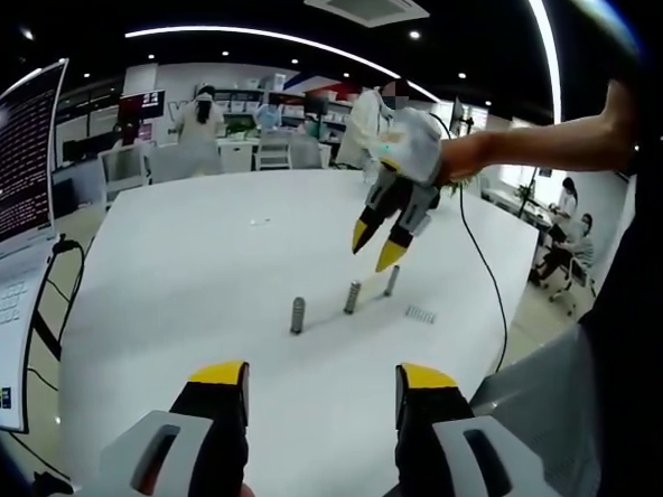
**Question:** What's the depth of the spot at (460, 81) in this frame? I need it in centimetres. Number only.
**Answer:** 382.5

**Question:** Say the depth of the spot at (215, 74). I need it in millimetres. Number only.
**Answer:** 3913

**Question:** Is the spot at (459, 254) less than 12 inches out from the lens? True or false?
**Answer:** False

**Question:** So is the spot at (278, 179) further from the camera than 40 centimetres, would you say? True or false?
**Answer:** True

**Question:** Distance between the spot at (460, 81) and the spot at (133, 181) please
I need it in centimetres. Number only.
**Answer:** 616.9

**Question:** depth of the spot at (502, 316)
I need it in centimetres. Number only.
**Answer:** 39.0

